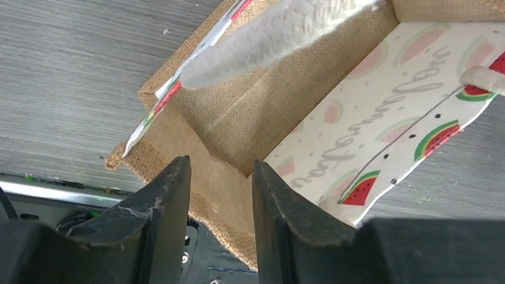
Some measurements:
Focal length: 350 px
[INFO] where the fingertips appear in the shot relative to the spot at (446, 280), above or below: above
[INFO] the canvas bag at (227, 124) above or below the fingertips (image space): above
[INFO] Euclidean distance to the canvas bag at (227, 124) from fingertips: 17.5cm
